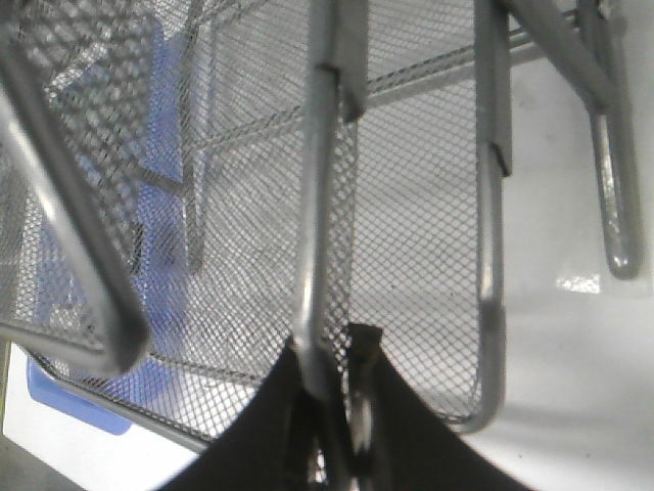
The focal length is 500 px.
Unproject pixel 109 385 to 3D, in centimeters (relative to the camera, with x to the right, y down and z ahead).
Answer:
(-9.9, 7.0, 23.5)

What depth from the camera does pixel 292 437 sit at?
2.97 inches

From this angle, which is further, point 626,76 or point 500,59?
point 626,76

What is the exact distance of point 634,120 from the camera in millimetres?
181

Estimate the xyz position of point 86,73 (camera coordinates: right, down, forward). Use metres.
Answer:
(-0.048, -0.033, 0.103)

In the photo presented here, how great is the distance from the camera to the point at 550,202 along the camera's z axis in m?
0.197

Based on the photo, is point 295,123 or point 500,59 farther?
point 295,123

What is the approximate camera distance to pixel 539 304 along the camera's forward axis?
0.640ft

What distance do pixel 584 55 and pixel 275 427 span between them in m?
0.144

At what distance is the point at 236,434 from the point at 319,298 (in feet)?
0.085

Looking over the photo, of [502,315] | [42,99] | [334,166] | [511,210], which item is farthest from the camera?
[511,210]

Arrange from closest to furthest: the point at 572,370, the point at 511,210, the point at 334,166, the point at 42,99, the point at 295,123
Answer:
the point at 42,99 → the point at 334,166 → the point at 572,370 → the point at 511,210 → the point at 295,123

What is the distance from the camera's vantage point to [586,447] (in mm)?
178

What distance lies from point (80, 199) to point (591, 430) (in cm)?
18.3

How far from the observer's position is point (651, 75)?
17.9 centimetres

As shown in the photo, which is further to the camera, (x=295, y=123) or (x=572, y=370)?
(x=295, y=123)

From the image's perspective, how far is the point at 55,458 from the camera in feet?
1.641

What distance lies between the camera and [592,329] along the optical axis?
181 mm

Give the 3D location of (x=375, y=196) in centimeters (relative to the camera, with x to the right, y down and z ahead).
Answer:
(2.6, -1.9, 25.5)

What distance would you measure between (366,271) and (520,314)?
0.078 meters

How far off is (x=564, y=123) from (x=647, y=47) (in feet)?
0.119

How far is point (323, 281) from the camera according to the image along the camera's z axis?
9.0 centimetres

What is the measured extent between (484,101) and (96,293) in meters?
0.110
